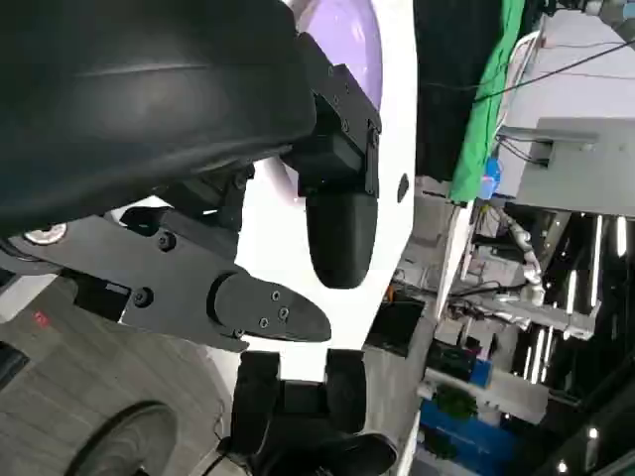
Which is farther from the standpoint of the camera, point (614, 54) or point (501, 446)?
point (501, 446)

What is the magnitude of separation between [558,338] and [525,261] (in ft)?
9.002

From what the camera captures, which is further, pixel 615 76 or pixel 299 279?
pixel 615 76

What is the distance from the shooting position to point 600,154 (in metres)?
1.398

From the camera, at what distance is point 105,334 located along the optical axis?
1015mm

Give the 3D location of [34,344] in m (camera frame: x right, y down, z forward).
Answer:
(-0.638, 0.234, 0.853)

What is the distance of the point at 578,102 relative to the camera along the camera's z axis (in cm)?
199.3

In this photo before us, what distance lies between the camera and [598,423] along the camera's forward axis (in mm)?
3468

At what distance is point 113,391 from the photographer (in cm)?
108.0

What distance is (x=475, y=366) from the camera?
4.600 meters

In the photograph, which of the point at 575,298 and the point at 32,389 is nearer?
the point at 32,389

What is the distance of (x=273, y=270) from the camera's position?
0.369 meters

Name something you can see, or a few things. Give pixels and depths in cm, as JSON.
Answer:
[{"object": "green cloth screen", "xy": [486, 98], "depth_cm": 88.2}]

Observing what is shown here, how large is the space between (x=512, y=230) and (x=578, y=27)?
43.03 inches

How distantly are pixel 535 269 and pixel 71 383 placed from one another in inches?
91.54

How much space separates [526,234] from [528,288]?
1.145 feet

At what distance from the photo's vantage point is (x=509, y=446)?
13.981 ft

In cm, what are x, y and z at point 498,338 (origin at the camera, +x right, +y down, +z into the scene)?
(213.4, 121.2, 472.6)
